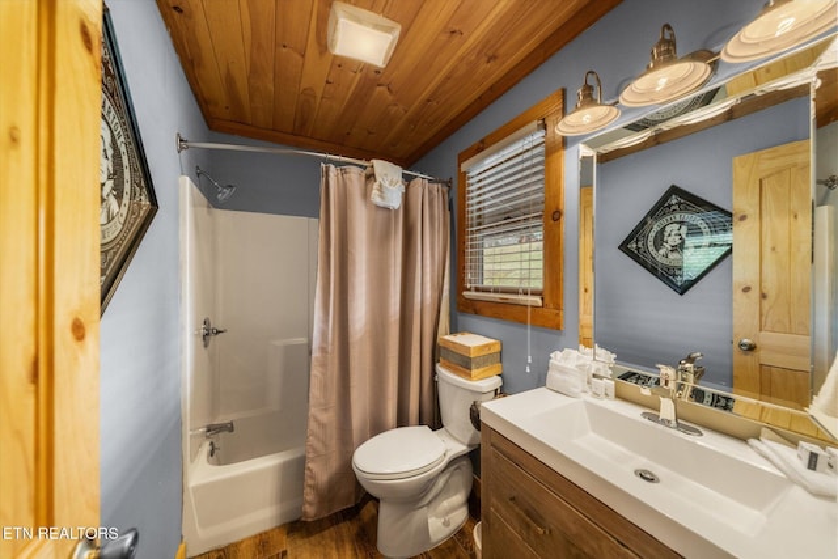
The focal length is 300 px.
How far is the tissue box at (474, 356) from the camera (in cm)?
159.5
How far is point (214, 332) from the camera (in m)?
1.799
